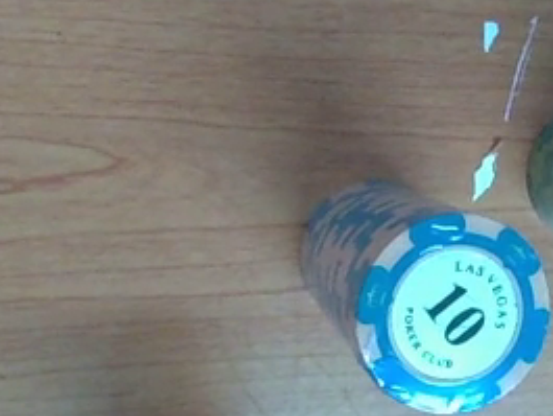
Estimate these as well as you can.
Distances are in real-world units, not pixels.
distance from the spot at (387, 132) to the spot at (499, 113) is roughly 0.033 m
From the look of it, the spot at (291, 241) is 0.218 m from the camera.
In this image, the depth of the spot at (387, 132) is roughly 0.219 m.
